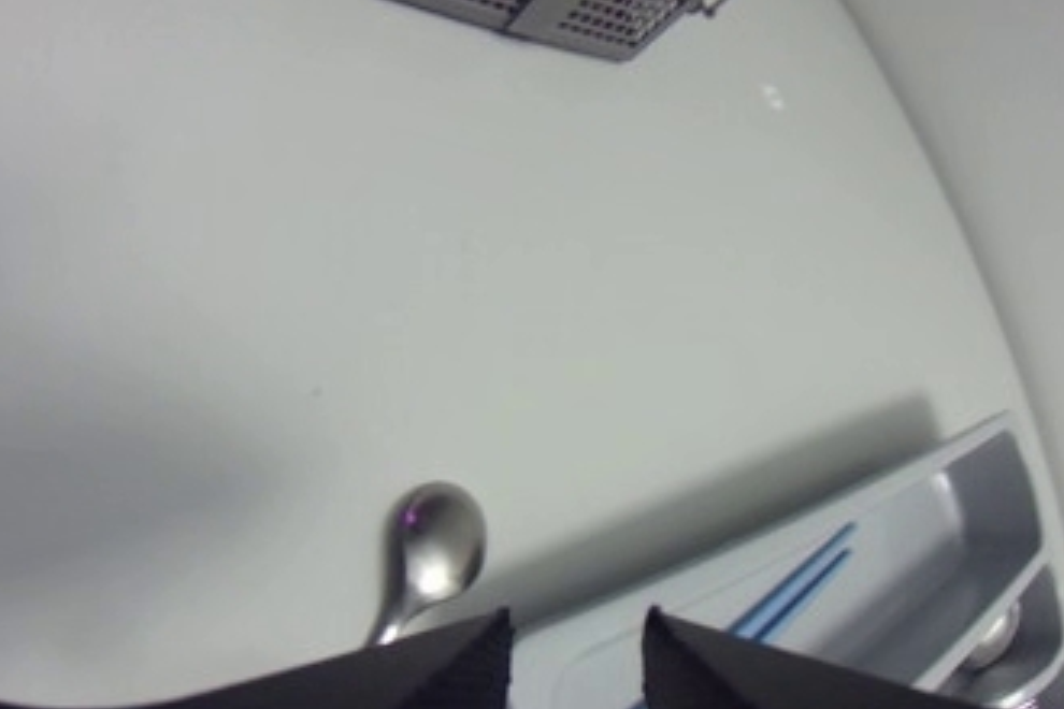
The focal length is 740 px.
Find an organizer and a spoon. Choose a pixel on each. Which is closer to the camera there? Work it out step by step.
Organizer: at (878, 584), depth: about 34.9 cm
Spoon: at (440, 523), depth: about 21.7 cm
Depths: 21.7 < 34.9
Answer: spoon
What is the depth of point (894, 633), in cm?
33.2
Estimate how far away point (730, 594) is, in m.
0.279
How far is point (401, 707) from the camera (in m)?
0.062
